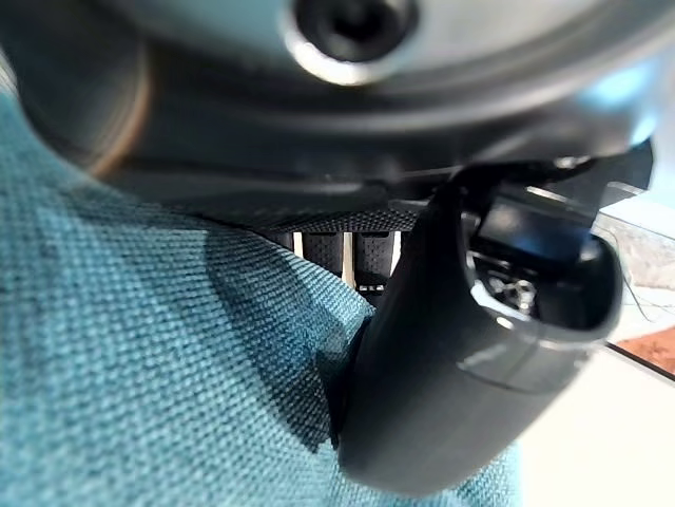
Tell me how far it is between the spot at (486,449) and the spot at (635,176). [m] Round it.
Answer: Best guess: 0.06 m.
Where along the depth axis is the spot at (629,20), counting from the camera in m? Round it.
Answer: The camera is 0.04 m from the spot at (629,20).
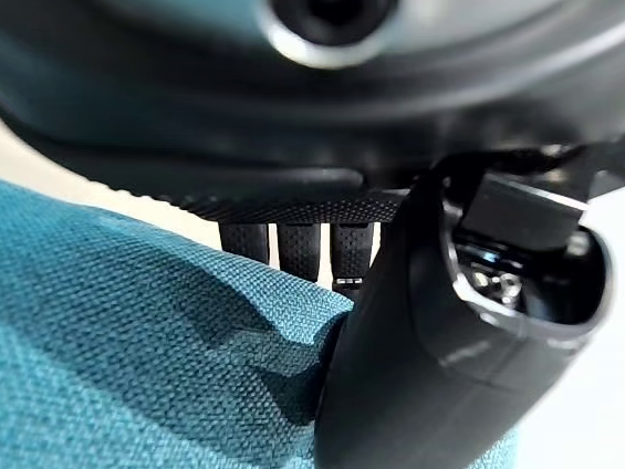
Tell me how far it is between the spot at (387,350) and the spot at (18,302). [m] Round it.
Answer: Best guess: 0.08 m.
Where along the depth axis is the spot at (18,302), counting from the camera in m? Round it.
Answer: The camera is 0.07 m from the spot at (18,302).
